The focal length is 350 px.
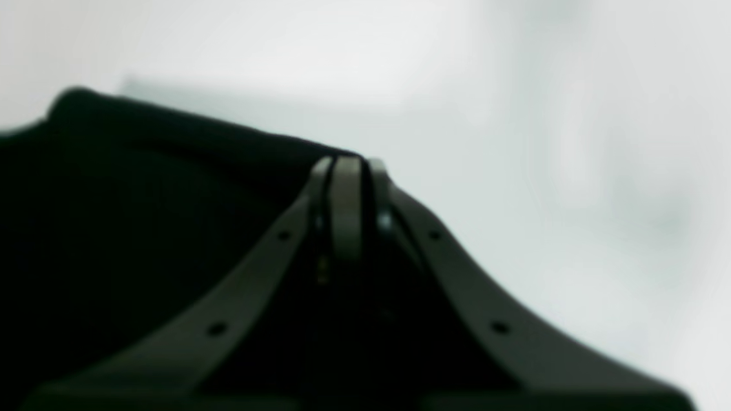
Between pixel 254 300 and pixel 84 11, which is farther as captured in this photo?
pixel 84 11

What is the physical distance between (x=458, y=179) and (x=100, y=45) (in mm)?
275

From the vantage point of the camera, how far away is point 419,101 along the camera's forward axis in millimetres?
223

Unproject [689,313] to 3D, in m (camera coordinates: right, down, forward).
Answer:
(0.195, 0.065, 0.213)

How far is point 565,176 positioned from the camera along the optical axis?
21.2cm

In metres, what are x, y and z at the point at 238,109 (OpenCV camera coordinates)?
(-0.086, -0.065, 0.237)

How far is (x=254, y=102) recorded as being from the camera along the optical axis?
23.6 centimetres

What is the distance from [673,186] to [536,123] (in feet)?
0.285

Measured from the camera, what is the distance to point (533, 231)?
213mm

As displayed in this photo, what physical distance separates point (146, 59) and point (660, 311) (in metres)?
0.373

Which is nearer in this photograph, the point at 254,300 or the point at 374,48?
the point at 254,300

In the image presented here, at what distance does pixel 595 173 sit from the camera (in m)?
0.210

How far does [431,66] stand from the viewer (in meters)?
0.222

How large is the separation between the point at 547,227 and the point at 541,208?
1.2cm

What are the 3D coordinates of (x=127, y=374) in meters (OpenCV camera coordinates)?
(-0.032, 0.023, 0.048)

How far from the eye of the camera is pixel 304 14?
0.761 feet

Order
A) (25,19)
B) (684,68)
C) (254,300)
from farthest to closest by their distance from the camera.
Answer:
(25,19)
(684,68)
(254,300)

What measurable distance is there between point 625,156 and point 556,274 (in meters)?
0.080

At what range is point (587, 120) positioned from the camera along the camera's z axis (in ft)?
0.685

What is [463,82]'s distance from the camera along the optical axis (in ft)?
0.719

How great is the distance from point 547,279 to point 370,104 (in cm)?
15.2

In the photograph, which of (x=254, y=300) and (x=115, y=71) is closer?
(x=254, y=300)

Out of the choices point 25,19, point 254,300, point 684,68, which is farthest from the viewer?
point 25,19
